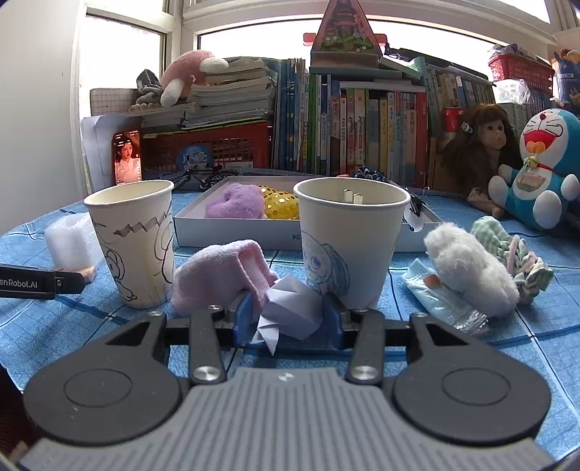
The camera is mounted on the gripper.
Input: Depth of the pink sock at pixel 221,275 from the viewer?
Output: Approx. 6.2 inches
Input: How far away from the viewer does the point at 500,176 sit?
Output: Approx. 15.4 inches
Input: How far do you reckon the point at 365,244 is from the pink sock at pixel 221,275?
Output: Approx. 3.4 inches
Input: Distance from the point at 496,286 to the point at 69,312?
Output: Approx. 13.2 inches
